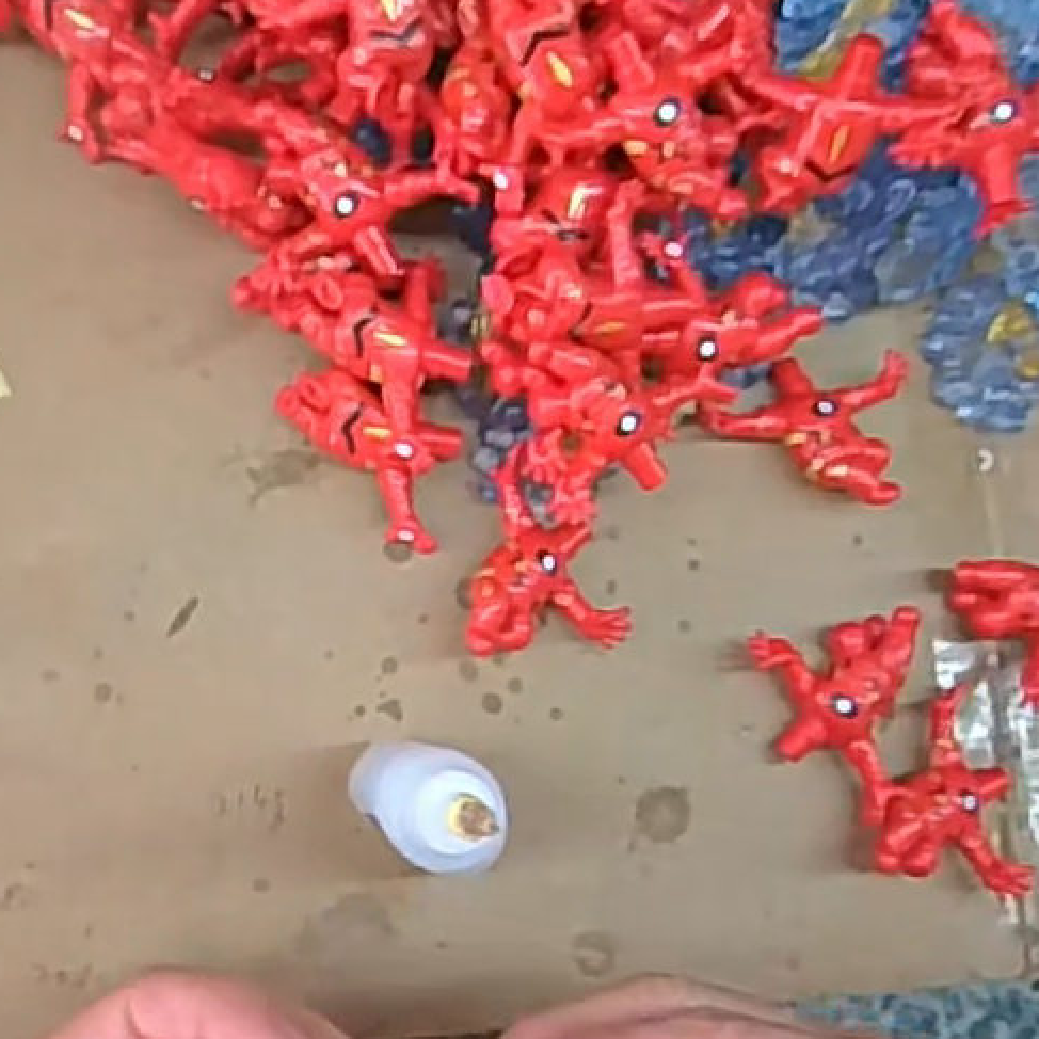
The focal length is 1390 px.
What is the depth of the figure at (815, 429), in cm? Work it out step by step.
Endpoints: (700, 403), (884, 403)
Physical size ≈ 4.4 cm
Apparent size = 884 - 700 = 184 px
Depth = focal length * physical size / apparent size = 1390 * 4.4 / 184 = 33.2 cm
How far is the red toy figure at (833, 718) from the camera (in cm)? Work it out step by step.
Endpoints: (874, 615), (874, 828)
Physical size ≈ 5.0 cm
Apparent size = 828 - 615 = 213 px
Depth = focal length * physical size / apparent size = 1390 * 5.0 / 213 = 32.6 cm
